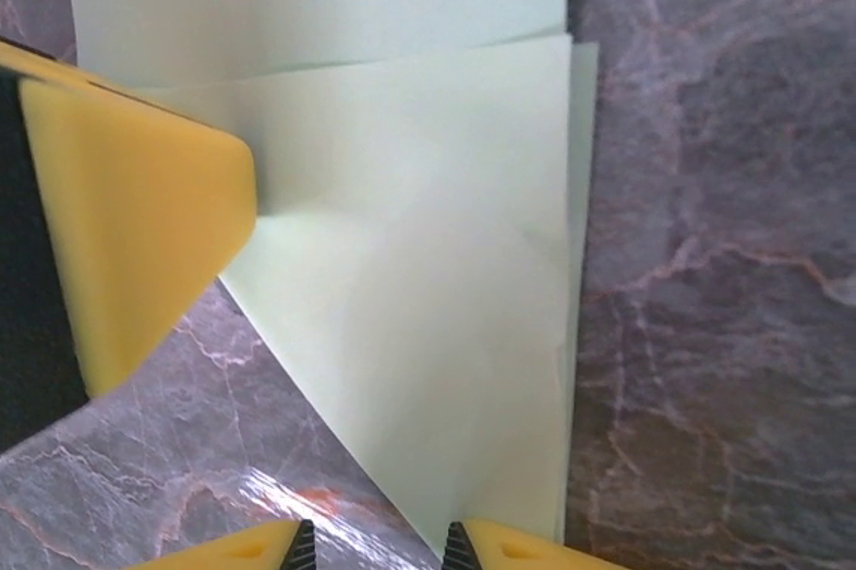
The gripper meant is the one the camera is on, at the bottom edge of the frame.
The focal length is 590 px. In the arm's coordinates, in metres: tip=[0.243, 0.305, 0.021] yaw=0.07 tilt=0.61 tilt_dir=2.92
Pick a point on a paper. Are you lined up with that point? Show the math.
Paper: at (174, 29)
Spot straight below the gripper: (405, 525)
Offset right in the picture ≈ -0.045 m
Offset up in the picture ≈ 0.080 m
Picture right, in the arm's axes = (cos(yaw), sin(yaw)) = (cos(0.07), sin(0.07)) = (0.998, 0.070)
Picture up, in the arm's axes = (-sin(yaw), cos(yaw)) = (-0.070, 0.998)
Move = offset right × picture right + offset up × picture up = -0.045 × (0.998, 0.070) + 0.080 × (-0.070, 0.998) = (-0.051, 0.077) m
Target = tip + move = (0.243, 0.305) + (-0.051, 0.077) = (0.192, 0.382) m
Length of the move = √((-0.051)² + 0.077²) = 0.092 m
Lined up (within 0.02 m)? 0.092 ≥ 0.02, so no
